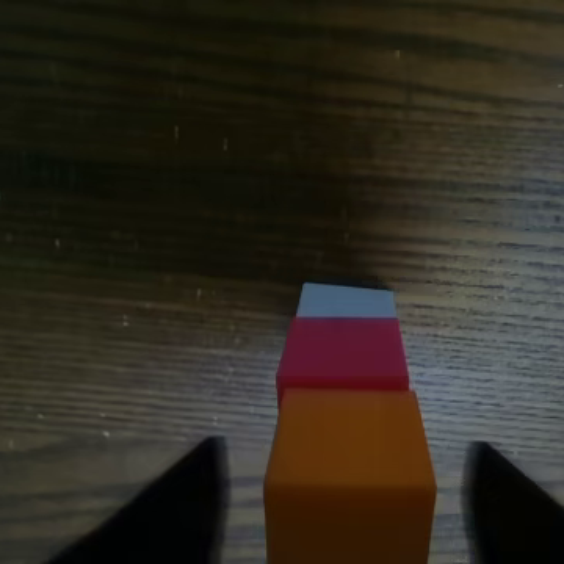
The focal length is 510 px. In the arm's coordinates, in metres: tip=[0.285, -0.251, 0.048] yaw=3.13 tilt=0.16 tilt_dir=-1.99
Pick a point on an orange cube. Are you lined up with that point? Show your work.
Orange cube: pixel (350, 480)
Spot straight below the gripper: (339, 471)
Offset right in the picture ≈ 0.002 m
Offset up in the picture ≈ 0.013 m
Picture right, in the arm's axes = (cos(yaw), sin(yaw)) = (cos(3.13), sin(3.13)) = (-1.000, 0.012)
Picture up, in the arm's axes = (-sin(yaw), cos(yaw)) = (-0.012, -1.000)
Move = offset right * picture right + offset up * picture up = 0.002 * (-1.000, 0.012) + 0.013 * (-0.012, -1.000) = (-0.002, -0.013) m
New position = tip + move = (0.285, -0.251) + (-0.002, -0.013) = (0.283, -0.264) m
Distance to move = sqrt((-0.002)^2 + (-0.013)^2) = 0.013 m
Lined up (within 0.02 m)? 0.013 < 0.02, so yes
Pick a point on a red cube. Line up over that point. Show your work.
Red cube: pixel (342, 353)
Spot straight below the gripper: (339, 471)
Offset right in the picture ≈ 0.001 m
Offset up in the picture ≈ 0.017 m
Picture right, in the arm's axes = (cos(yaw), sin(yaw)) = (cos(3.13), sin(3.13)) = (-1.000, 0.012)
Picture up, in the arm's axes = (-sin(yaw), cos(yaw)) = (-0.012, -1.000)
Move = offset right * picture right + offset up * picture up = 0.001 * (-1.000, 0.012) + 0.017 * (-0.012, -1.000) = (-0.001, -0.017) m
New position = tip + move = (0.285, -0.251) + (-0.001, -0.017) = (0.284, -0.268) m
Distance to move = sqrt((-0.001)^2 + (-0.017)^2) = 0.017 m
Lined up before the move (within 0.02 m)? 0.017 < 0.02, so yes
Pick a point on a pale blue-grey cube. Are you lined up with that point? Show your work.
Pale blue-grey cube: pixel (348, 301)
Spot straight below the gripper: (339, 471)
Offset right in the picture ≈ 0.003 m
Offset up in the picture ≈ 0.016 m
Picture right, in the arm's axes = (cos(yaw), sin(yaw)) = (cos(3.13), sin(3.13)) = (-1.000, 0.012)
Picture up, in the arm's axes = (-sin(yaw), cos(yaw)) = (-0.012, -1.000)
Move = offset right * picture right + offset up * picture up = 0.003 * (-1.000, 0.012) + 0.016 * (-0.012, -1.000) = (-0.003, -0.016) m
New position = tip + move = (0.285, -0.251) + (-0.003, -0.016) = (0.282, -0.267) m
Distance to move = sqrt((-0.003)^2 + (-0.016)^2) = 0.016 m
Lined up (within 0.02 m)? 0.016 < 0.02, so yes
